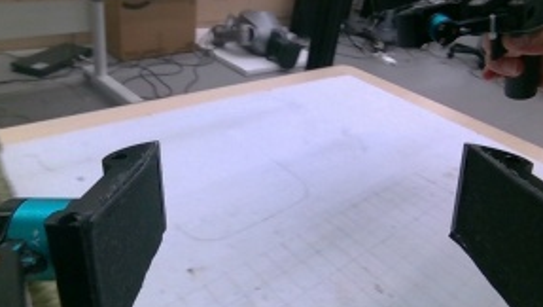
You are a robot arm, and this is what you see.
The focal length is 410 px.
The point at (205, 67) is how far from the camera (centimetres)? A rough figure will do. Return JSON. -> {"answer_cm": 257}
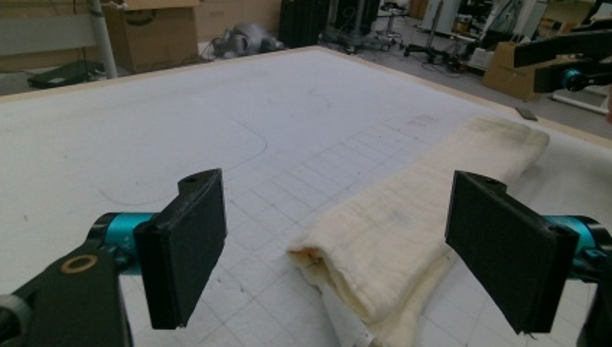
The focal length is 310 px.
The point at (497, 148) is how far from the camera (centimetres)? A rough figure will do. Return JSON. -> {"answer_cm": 30}
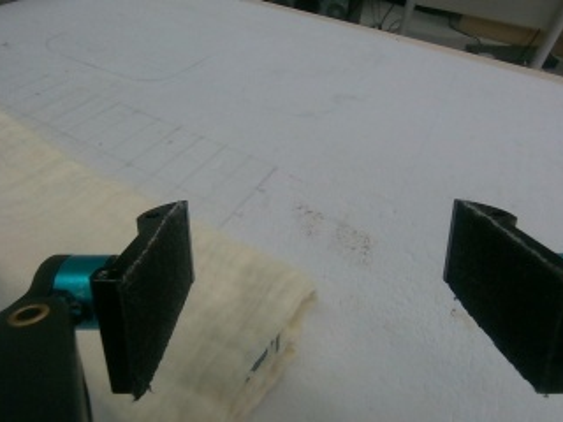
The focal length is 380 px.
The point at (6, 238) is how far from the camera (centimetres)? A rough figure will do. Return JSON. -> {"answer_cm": 16}
